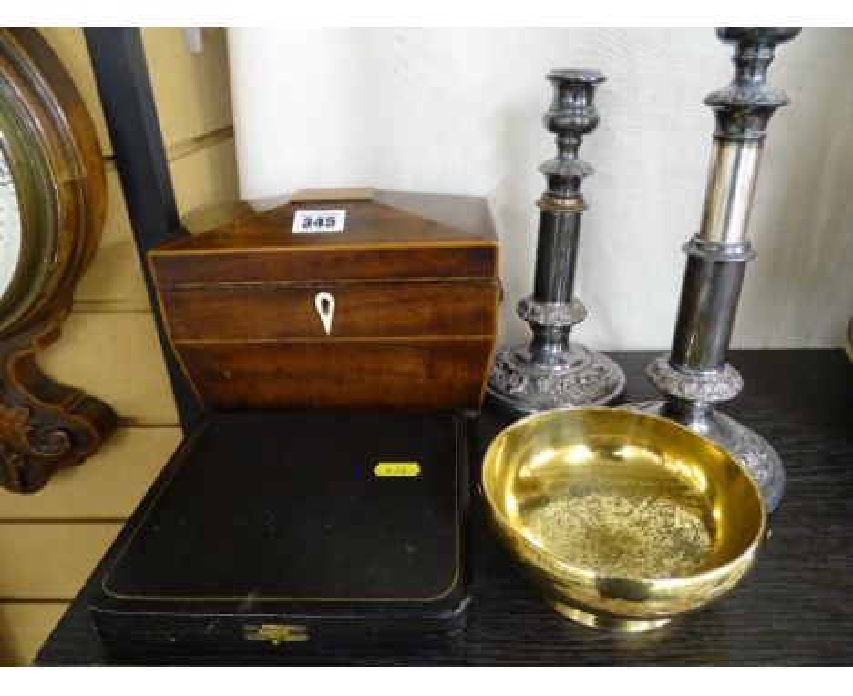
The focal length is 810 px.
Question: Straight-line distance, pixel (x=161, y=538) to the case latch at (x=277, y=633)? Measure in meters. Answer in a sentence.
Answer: The distance is about 0.084 meters.

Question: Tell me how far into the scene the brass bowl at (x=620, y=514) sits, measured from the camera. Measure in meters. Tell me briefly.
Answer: Around 0.444 meters.

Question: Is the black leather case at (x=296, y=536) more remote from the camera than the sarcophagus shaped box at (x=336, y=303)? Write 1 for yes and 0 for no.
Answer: 0

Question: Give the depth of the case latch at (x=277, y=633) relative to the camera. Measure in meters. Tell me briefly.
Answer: Maybe 0.378 meters.

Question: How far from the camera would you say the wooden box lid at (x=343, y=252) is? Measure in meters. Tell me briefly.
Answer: Around 0.474 meters.

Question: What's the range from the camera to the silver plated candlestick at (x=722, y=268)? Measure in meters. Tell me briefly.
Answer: Somewhere near 0.438 meters.

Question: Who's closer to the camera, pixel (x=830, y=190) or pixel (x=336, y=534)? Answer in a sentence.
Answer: That would be pixel (x=336, y=534).

